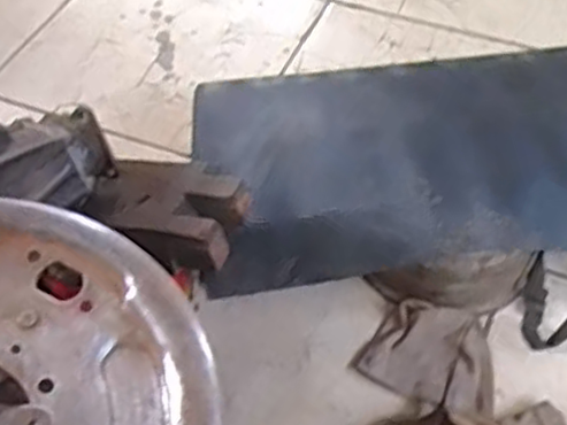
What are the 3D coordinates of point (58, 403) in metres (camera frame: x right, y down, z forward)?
(-0.134, 0.114, 0.487)

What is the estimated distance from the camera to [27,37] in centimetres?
122.5

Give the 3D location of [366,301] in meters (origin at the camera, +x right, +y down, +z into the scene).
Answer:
(0.097, 0.104, 0.929)

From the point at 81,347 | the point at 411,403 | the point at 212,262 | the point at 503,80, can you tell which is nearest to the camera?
the point at 81,347

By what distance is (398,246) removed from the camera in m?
0.86

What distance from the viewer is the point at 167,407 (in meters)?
0.49

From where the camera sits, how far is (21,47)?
47.65 inches

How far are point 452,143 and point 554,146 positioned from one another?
0.409 ft

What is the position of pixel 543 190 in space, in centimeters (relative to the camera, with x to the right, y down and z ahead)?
(29.3, -2.5, 88.1)

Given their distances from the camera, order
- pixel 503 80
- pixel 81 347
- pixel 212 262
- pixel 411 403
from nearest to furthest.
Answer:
pixel 81 347 → pixel 212 262 → pixel 411 403 → pixel 503 80

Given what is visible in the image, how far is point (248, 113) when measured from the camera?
3.173ft

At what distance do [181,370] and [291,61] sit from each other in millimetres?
751

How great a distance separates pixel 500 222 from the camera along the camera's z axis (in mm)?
841

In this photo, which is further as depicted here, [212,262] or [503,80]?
[503,80]

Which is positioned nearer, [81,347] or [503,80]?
[81,347]

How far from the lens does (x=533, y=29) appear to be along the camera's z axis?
1.17 m

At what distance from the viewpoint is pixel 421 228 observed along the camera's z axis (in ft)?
2.83

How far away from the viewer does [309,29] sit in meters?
1.21

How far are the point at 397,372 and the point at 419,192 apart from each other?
20.0 centimetres

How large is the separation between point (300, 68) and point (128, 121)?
257mm

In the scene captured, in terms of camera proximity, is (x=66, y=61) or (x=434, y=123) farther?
(x=66, y=61)

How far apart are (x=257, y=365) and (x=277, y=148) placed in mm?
246

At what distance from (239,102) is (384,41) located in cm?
31.1
